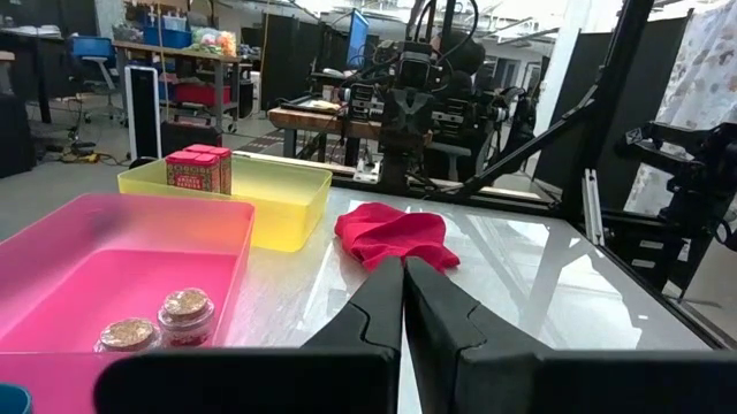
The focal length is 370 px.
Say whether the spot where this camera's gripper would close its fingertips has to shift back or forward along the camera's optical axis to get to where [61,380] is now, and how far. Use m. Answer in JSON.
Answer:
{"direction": "forward", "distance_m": 0.104}

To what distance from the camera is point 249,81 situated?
4549mm

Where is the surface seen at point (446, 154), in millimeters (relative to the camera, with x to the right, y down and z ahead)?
(389, -288, 1932)

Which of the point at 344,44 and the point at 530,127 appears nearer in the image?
the point at 530,127

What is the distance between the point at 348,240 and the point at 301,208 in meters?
0.073

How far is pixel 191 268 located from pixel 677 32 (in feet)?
11.666

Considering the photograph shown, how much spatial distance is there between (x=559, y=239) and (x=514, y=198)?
16.0 cm

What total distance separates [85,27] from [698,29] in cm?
520.1

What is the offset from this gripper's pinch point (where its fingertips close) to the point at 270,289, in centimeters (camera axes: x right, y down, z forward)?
(-12.0, 6.7, 29.7)

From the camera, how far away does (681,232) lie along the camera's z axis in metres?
0.745

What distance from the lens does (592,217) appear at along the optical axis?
68.5 centimetres

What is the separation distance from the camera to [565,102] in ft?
11.381

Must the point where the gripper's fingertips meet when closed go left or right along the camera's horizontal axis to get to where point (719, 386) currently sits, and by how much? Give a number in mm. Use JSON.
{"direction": "right", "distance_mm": 23}

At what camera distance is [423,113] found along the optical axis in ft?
1.827

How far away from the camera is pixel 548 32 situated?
417.2 centimetres

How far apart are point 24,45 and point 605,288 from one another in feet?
14.162

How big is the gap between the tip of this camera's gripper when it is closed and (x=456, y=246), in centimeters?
47.6

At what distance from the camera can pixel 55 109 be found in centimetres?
372.7

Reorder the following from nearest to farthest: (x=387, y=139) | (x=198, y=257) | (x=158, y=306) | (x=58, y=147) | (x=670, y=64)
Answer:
(x=158, y=306) < (x=198, y=257) < (x=387, y=139) < (x=670, y=64) < (x=58, y=147)

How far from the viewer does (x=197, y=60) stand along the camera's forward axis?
364.2 cm

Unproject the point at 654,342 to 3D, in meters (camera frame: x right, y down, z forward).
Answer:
(0.315, 0.147, 0.410)

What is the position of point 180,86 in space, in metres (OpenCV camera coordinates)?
(-1.875, -1.215, 3.644)

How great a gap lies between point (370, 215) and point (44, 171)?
3.268 metres

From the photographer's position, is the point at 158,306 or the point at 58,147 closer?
the point at 158,306

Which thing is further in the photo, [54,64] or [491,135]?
[54,64]

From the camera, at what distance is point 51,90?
339.8 centimetres

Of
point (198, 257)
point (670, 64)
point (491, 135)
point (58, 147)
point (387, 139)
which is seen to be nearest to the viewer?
point (198, 257)
